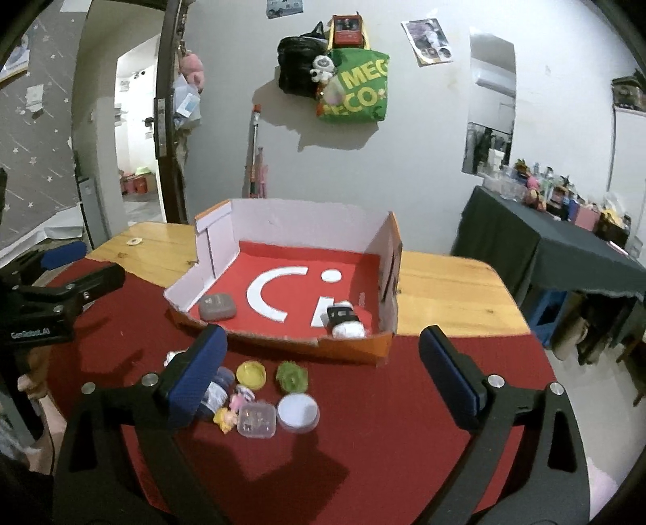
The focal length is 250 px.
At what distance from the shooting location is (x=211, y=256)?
356 millimetres

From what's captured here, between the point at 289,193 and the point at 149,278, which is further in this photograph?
the point at 289,193

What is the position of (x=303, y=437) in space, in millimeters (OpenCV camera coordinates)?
(-16, 150, 178)

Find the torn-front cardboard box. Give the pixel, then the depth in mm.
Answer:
[283, 343], 232 mm

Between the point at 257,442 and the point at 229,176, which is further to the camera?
the point at 229,176

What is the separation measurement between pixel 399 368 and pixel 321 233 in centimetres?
25.6

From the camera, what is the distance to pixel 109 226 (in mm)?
1095

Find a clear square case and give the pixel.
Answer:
(257, 421)

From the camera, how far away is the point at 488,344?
0.887 feet

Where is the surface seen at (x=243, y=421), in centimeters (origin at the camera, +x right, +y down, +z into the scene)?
(-6.7, 13.5, 17.6)

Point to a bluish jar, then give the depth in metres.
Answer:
(216,398), 0.185 metres

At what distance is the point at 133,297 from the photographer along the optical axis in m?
0.304

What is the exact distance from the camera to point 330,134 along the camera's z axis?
3.584ft

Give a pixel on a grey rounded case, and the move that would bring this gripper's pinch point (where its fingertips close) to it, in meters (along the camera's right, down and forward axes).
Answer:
(217, 307), offset (-0.128, 0.016, 0.156)

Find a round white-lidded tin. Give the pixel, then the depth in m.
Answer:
(298, 412), 0.190 m

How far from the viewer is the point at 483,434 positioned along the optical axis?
0.044 m

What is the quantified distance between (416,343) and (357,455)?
162 millimetres

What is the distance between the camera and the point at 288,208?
0.415 meters

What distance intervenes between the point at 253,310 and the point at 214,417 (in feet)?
0.526

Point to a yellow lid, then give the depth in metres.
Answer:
(251, 374), 0.224 metres

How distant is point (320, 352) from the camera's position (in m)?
0.240

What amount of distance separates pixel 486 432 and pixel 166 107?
101.5 centimetres

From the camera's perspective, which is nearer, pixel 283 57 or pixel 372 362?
pixel 372 362
